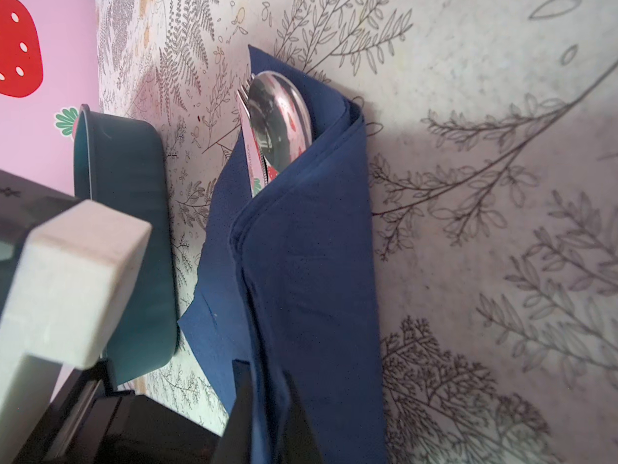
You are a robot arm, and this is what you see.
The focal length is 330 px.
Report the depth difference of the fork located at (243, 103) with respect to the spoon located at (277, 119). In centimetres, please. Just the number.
2.3
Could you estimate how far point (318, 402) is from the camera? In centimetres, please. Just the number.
11.6
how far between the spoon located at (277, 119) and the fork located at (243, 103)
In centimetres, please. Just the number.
3.4
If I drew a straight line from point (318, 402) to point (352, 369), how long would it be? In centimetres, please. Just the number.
1.6
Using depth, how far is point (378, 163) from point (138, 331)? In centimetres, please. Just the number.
23.8
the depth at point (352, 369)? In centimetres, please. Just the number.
12.2
